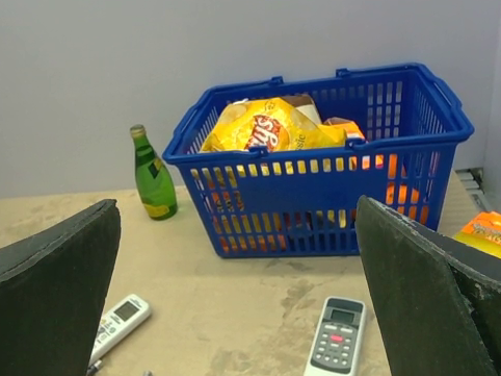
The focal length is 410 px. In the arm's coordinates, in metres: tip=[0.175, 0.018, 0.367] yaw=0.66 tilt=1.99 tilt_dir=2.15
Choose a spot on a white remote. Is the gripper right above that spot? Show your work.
White remote: at (332, 367)
Spot straight below the gripper: below the image
Offset right in the image ≈ 0.040 m
Offset up in the image ≈ 0.177 m
Image right, in the arm's axes = (cos(yaw), sin(yaw)) = (cos(0.66), sin(0.66)) = (0.790, 0.613)
Image up, in the arm's axes = (-sin(yaw), cos(yaw)) = (-0.613, 0.790)
Move = offset right × image right + offset up × image up = 0.040 × (0.790, 0.613) + 0.177 × (-0.613, 0.790) = (-0.077, 0.164) m
Target = tip + move = (0.175, 0.018) + (-0.077, 0.164) = (0.098, 0.182) m
Length of the move = √((-0.077)² + 0.164²) = 0.181 m
Lined up (within 0.02 m)? 0.181 ≥ 0.02, so no
